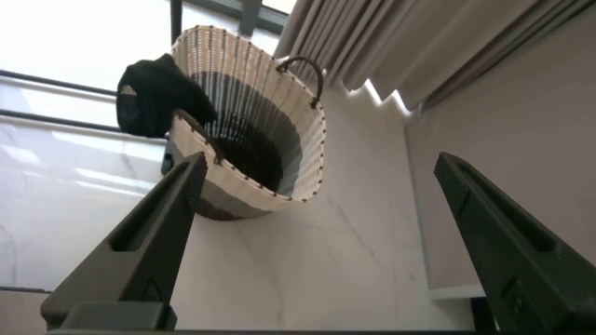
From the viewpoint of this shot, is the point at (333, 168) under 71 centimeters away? no
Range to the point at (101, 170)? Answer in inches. 33.7 inches
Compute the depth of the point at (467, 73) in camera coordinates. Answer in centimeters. 122.7 centimeters
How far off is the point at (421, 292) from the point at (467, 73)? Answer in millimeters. 925 millimeters
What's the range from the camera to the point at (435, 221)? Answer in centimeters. 130.1 centimeters
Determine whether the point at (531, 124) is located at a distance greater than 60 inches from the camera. no
